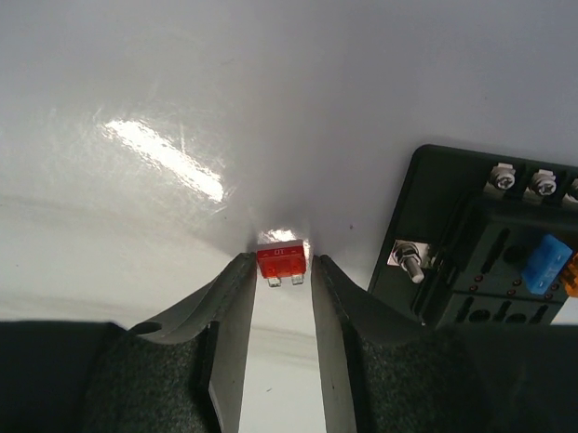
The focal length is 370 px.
Find the real distance, not the image one, between the point at (486,115) and the point at (165,55).
a. 3.7 cm b. 6.2 cm c. 10.6 cm d. 18.0 cm
=> c
Would you say the point at (269,162) is behind the point at (305,13), depth-wise, from the camera's view?
a. No b. Yes
=> b
Distance of the point at (269,162) relative to the point at (305,13)?
a. 2.0 cm b. 3.1 cm c. 1.3 cm d. 4.8 cm
=> d
I'm checking: the point at (289,94) further than 29 cm from the camera?
a. Yes b. No
=> b
Check whether the distance from the camera to the point at (181,176) is below 30 cm.
a. No b. Yes
=> b
Of the point at (356,179) and the point at (165,55), which sits deeper in the scene?
a. the point at (356,179) b. the point at (165,55)
=> a
